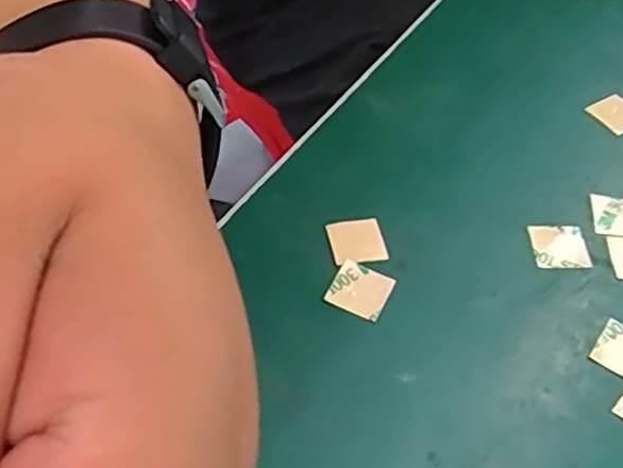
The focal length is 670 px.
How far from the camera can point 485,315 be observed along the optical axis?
0.589ft

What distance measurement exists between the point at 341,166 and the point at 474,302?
0.062 m

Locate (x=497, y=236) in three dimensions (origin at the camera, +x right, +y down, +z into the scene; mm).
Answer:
(54, 1, 198)

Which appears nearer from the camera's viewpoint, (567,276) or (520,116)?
(567,276)

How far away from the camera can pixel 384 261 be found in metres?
0.189

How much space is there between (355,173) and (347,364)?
68 mm

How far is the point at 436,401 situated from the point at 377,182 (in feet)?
0.243

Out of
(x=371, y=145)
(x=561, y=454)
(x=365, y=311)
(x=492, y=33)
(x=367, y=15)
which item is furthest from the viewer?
(x=367, y=15)

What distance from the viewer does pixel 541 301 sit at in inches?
7.19

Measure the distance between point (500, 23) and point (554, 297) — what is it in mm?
124

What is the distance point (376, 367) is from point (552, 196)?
8.3 cm

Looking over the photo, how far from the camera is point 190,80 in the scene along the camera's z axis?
0.156 metres

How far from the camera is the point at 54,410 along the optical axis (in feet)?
0.269

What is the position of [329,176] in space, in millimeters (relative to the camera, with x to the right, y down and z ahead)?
(5, -18, 211)

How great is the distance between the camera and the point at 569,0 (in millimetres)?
277

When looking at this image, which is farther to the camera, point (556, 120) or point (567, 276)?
point (556, 120)

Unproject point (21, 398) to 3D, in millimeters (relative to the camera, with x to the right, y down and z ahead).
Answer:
(-38, 21, 85)

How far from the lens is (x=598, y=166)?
0.218 m

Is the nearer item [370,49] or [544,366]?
[544,366]

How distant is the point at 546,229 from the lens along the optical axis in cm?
19.8

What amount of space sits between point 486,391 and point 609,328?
0.132 ft

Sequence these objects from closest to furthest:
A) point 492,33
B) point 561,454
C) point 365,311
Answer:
point 561,454, point 365,311, point 492,33

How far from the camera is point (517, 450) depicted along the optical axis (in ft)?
0.510
